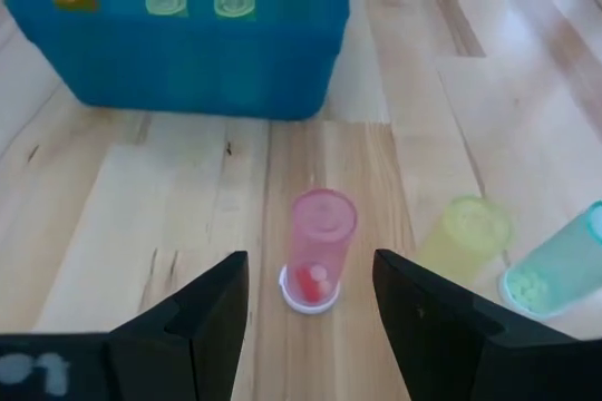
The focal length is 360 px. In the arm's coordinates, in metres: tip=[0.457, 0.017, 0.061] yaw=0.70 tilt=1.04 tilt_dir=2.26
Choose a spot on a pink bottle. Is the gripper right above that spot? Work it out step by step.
Pink bottle: at (316, 258)
Spot straight below the gripper: (304, 339)
Gap right in the picture ≈ 0.003 m
Gap up in the picture ≈ 0.013 m
Picture right, in the arm's axes = (cos(yaw), sin(yaw)) = (cos(0.70), sin(0.70)) = (0.765, 0.644)
Picture up, in the arm's axes = (-sin(yaw), cos(yaw)) = (-0.644, 0.765)
Move = gap right × picture right + gap up × picture up = 0.003 × (0.765, 0.644) + 0.013 × (-0.644, 0.765) = (-0.006, 0.012) m
Target = tip + move = (0.457, 0.017) + (-0.006, 0.012) = (0.451, 0.029) m
Distance to move = √((-0.006)² + 0.012²) = 0.013 m
Lined up (within 0.02 m)? 0.013 < 0.02, so yes
